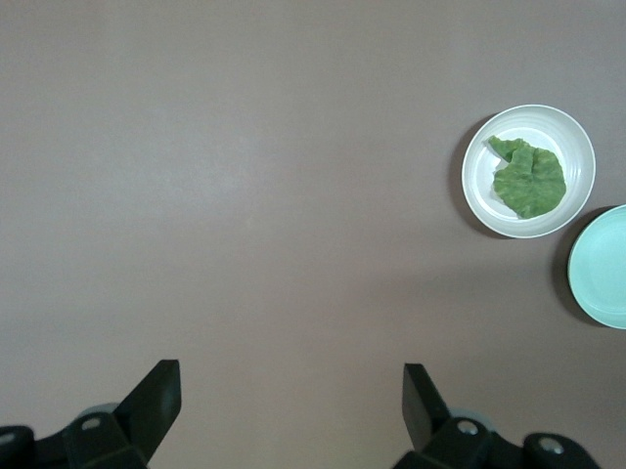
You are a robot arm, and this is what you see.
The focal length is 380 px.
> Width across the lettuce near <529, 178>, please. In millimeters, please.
I'd put it at 101 mm.
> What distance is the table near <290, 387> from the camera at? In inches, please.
I'd estimate 24.9 in.
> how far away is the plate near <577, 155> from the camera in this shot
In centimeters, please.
Maybe 56.4 cm.
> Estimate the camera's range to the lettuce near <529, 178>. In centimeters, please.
About 56.8 cm from the camera.
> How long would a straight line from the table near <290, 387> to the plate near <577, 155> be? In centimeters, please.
I'd say 57.9 cm.
